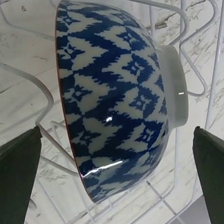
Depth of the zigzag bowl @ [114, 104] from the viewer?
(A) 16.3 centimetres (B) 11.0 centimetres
B
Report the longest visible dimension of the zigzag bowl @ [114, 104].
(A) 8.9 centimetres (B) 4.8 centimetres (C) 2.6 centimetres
A
